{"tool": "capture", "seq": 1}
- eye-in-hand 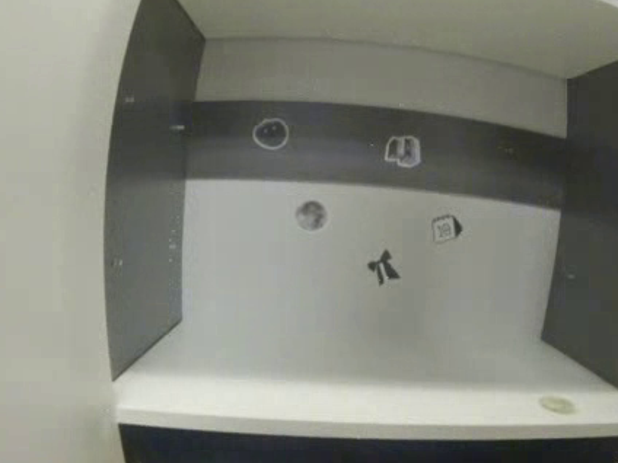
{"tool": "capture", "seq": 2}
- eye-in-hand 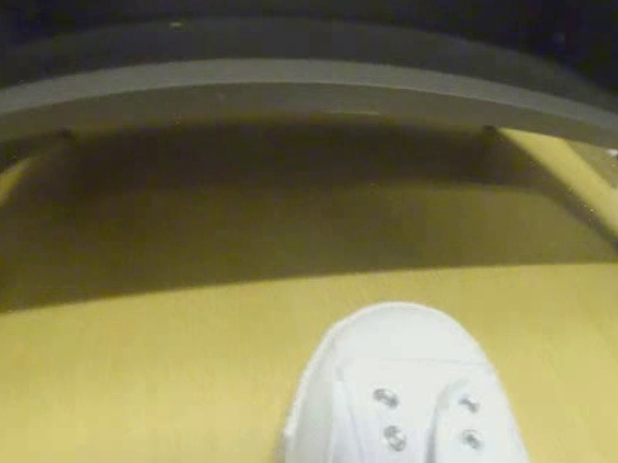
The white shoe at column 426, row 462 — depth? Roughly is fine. 126 mm
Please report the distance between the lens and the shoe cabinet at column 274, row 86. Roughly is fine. 164 mm
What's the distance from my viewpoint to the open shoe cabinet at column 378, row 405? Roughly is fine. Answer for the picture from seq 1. 346 mm
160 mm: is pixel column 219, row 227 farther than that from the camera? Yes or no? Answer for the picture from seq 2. yes
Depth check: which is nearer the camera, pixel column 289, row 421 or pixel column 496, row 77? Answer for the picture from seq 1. pixel column 289, row 421
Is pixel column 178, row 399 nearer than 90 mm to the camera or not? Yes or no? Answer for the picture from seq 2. no
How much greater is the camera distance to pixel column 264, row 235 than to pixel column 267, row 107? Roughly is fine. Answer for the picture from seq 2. 122 mm
